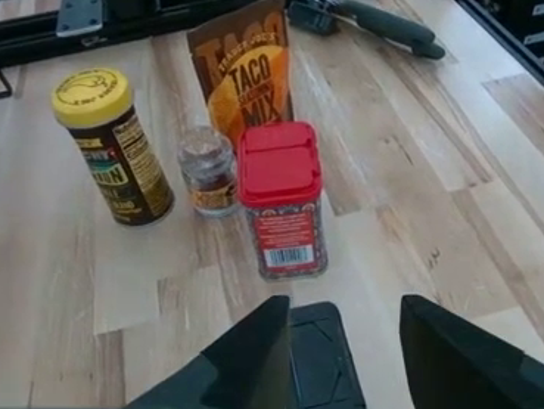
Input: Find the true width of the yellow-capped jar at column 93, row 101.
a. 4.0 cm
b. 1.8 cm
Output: a.
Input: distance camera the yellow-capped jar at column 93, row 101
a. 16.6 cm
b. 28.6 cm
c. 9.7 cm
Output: b.
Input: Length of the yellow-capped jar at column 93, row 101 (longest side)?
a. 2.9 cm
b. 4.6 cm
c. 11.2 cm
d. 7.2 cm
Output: c.
